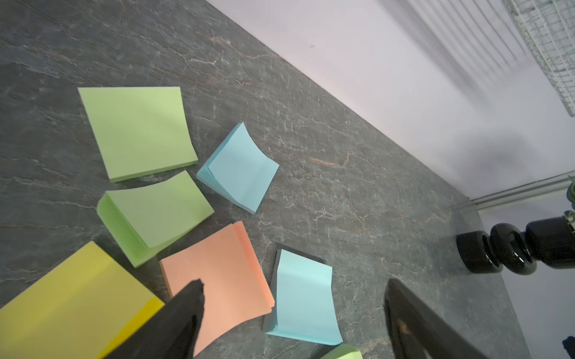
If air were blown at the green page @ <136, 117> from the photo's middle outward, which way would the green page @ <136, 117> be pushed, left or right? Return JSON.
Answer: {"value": "left"}
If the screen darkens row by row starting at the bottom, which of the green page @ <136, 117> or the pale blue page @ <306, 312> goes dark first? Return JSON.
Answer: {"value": "the pale blue page"}
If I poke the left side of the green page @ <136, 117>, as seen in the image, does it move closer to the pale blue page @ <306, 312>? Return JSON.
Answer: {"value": "yes"}
